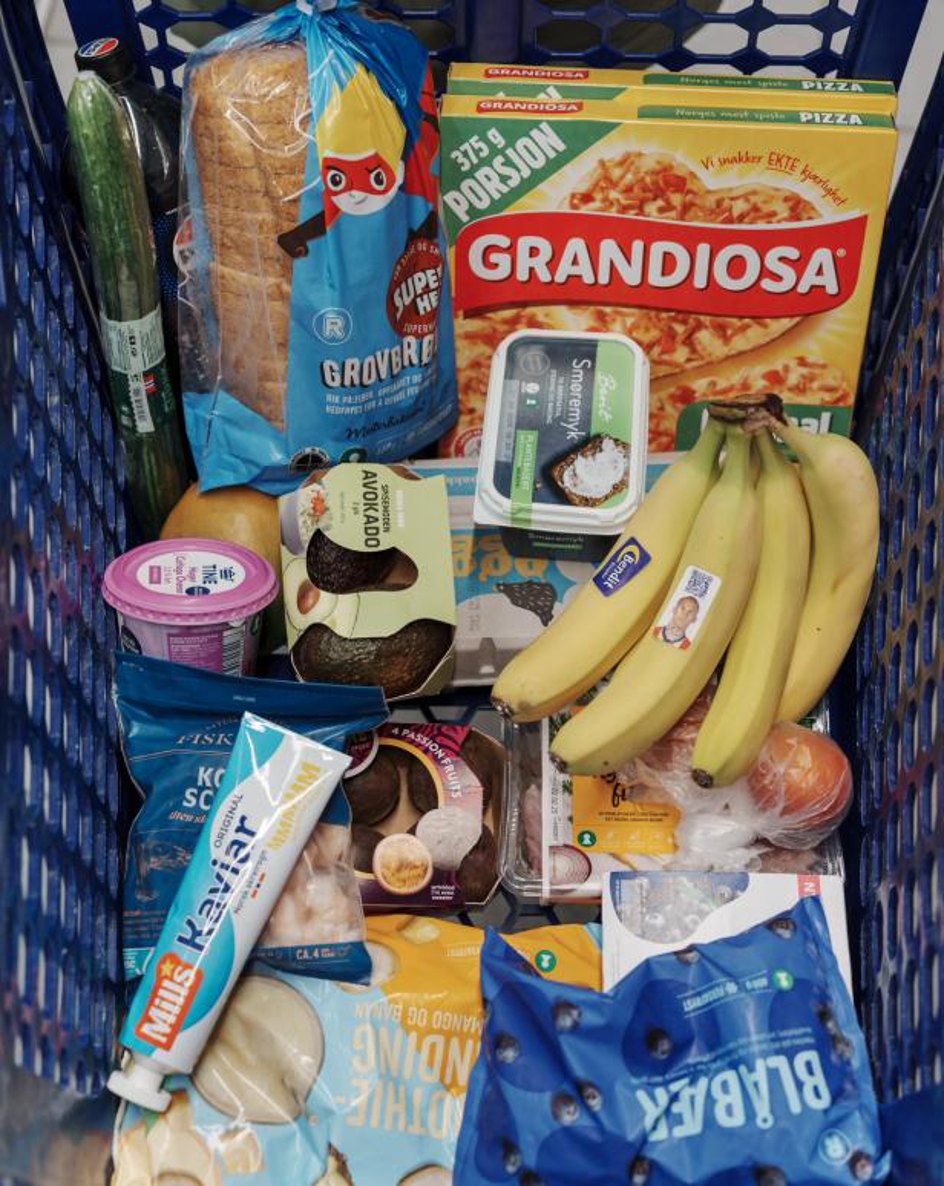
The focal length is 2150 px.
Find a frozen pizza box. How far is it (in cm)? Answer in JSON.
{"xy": [668, 245], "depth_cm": 105.3}
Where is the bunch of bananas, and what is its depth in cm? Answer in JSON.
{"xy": [711, 599], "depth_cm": 97.2}
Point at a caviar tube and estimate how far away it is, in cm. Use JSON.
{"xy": [222, 900], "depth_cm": 94.9}
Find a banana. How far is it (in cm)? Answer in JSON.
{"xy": [759, 630], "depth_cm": 98.7}
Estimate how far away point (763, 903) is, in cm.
97.8
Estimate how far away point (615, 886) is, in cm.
98.7
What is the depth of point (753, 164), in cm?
102.7
